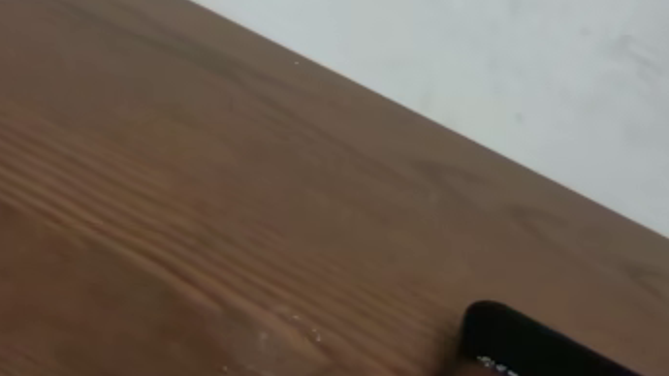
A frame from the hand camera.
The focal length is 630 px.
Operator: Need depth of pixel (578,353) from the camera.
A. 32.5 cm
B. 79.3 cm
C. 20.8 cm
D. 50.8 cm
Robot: A. 32.5 cm
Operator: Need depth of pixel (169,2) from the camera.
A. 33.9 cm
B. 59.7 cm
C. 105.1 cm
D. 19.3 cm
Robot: B. 59.7 cm
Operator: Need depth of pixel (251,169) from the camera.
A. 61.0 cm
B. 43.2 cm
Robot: B. 43.2 cm
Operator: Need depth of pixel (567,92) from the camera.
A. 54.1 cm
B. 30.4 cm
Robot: A. 54.1 cm
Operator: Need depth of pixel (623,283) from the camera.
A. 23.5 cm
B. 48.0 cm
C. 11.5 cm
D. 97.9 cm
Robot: B. 48.0 cm
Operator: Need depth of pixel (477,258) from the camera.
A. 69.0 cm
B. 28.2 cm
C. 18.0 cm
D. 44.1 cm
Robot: D. 44.1 cm
